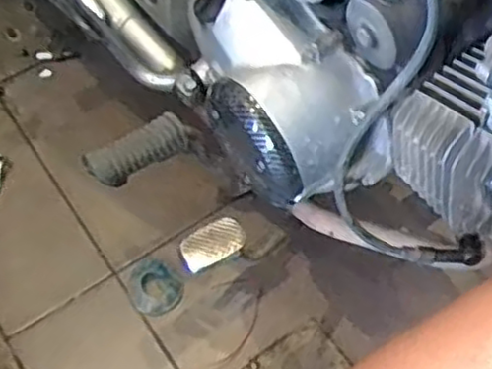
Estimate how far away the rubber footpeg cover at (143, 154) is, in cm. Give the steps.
Edges: (91, 175), (186, 125)
Actual size ≈ 9.4 cm
Size in the image = sqrt((186 - 91)^2 + (175 - 125)^2) = 107 px
Focal length ≈ 700 px
Distance = focal length * actual size / size in the image = 700 * 9.4 / 107 = 61.5 cm
